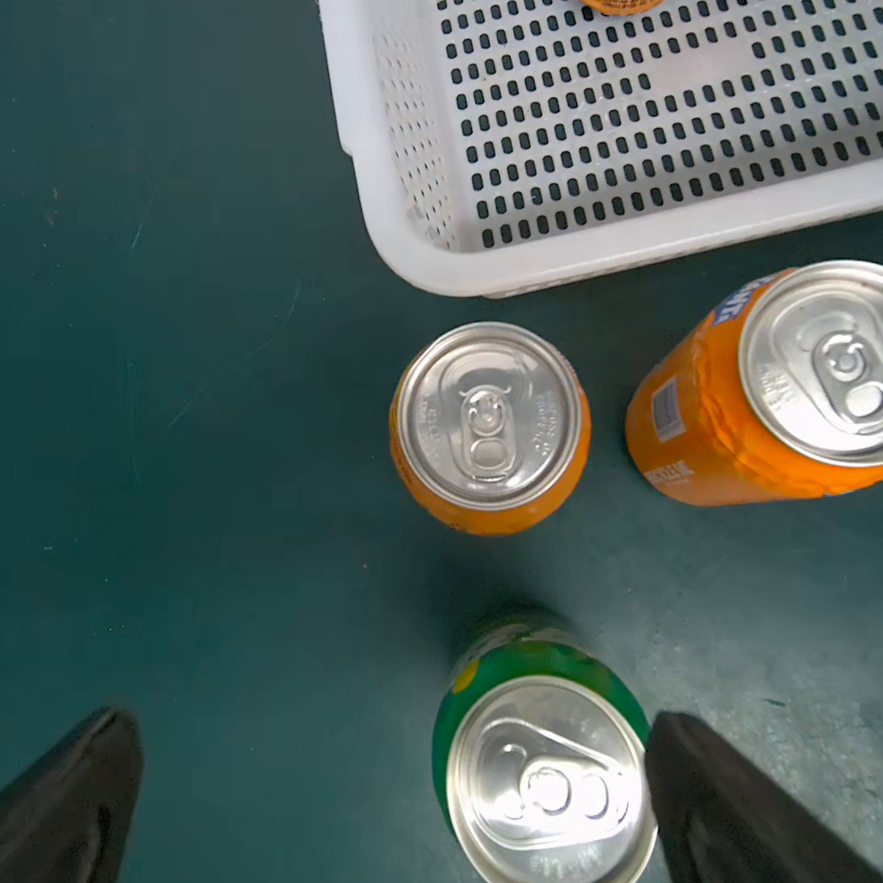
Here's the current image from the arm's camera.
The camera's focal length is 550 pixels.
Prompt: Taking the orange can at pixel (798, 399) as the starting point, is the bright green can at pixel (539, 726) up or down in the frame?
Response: down

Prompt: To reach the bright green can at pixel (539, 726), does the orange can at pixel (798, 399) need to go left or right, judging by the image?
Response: left

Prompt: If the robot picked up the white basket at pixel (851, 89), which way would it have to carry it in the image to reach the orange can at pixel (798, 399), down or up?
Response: down

